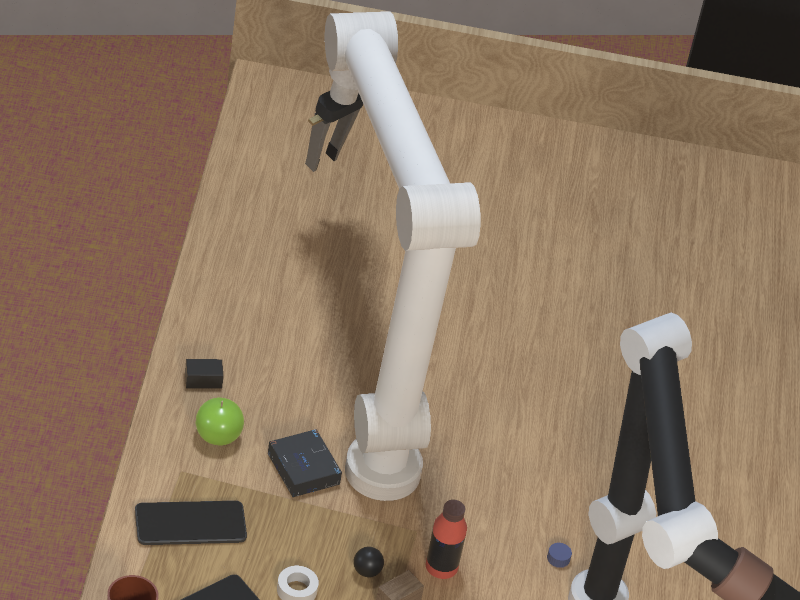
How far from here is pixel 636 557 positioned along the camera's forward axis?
3696 millimetres

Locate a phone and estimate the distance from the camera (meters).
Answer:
[190, 522], 3.622 meters

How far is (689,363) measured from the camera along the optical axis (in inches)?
157.33

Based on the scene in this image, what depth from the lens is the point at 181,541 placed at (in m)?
3.596

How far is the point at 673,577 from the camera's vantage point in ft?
12.066

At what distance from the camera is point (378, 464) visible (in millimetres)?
3690

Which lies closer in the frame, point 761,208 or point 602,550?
point 602,550

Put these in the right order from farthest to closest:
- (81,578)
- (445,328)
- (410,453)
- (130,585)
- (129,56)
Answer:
(129,56) → (81,578) → (445,328) → (410,453) → (130,585)

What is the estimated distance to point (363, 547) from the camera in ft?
11.799

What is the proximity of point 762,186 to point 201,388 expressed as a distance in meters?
1.081

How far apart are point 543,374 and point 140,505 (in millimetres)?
681

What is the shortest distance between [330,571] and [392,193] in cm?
81.1

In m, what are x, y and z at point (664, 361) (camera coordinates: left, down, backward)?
(-0.332, 0.077, -3.247)

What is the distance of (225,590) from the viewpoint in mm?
3542

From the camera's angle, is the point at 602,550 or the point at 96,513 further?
the point at 96,513

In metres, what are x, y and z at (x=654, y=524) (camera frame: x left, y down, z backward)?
(-0.305, 0.269, -3.097)

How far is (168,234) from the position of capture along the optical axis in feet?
17.727

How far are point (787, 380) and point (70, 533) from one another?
1.479 metres
